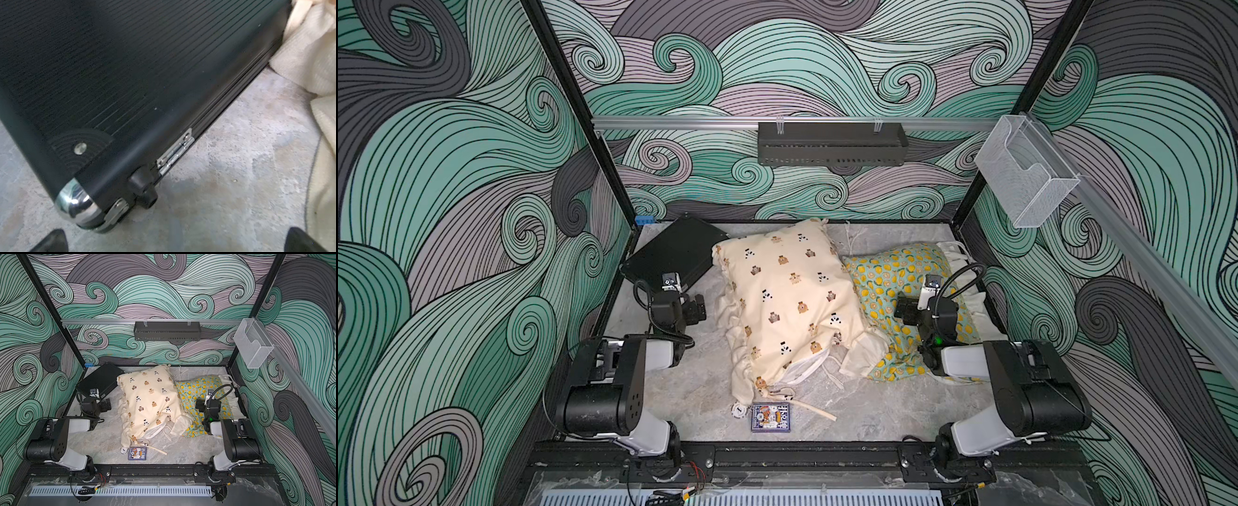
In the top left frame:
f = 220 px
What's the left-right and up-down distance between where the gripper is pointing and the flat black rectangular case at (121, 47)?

left by 3.9 cm / up by 5.5 cm

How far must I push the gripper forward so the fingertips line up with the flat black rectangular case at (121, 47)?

9.3 cm

